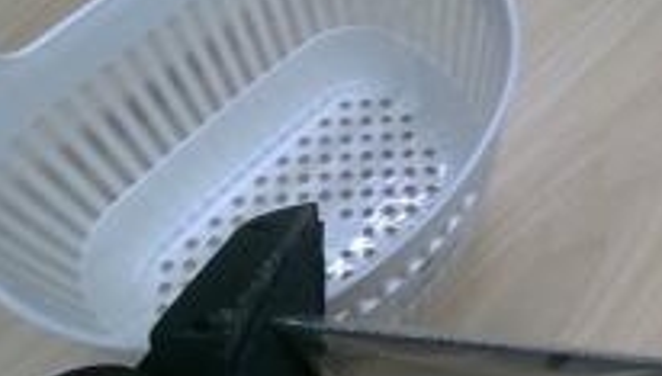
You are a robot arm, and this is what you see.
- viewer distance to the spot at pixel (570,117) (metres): 0.289
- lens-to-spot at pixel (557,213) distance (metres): 0.270
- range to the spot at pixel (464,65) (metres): 0.251
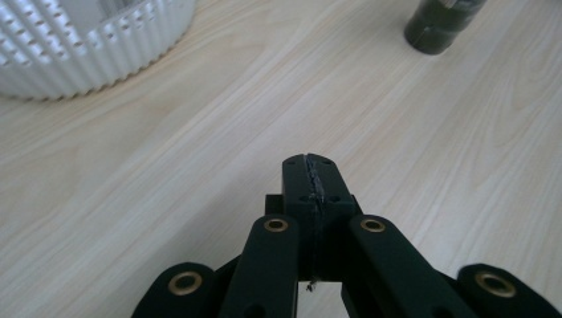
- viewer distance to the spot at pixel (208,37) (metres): 0.202
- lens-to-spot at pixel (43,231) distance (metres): 0.137
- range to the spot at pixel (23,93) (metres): 0.153
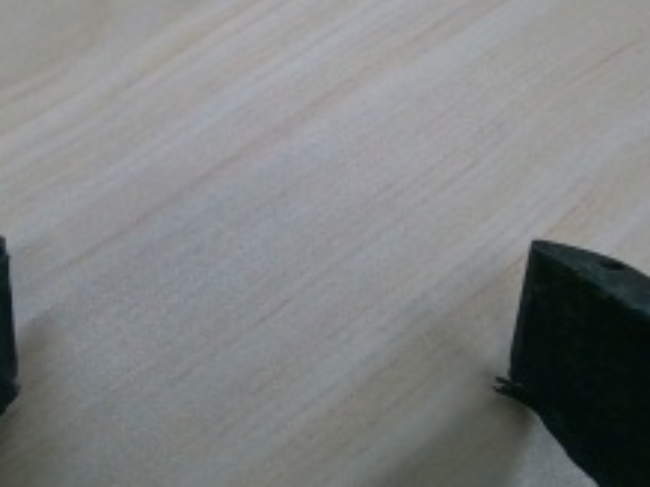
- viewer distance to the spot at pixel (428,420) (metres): 0.108
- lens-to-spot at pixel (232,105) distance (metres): 0.130
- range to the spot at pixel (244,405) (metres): 0.103
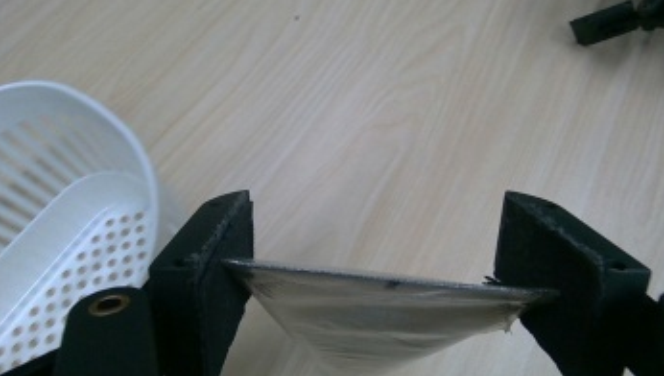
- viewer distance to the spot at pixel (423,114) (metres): 0.294
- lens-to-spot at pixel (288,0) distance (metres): 0.337
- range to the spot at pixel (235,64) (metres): 0.309
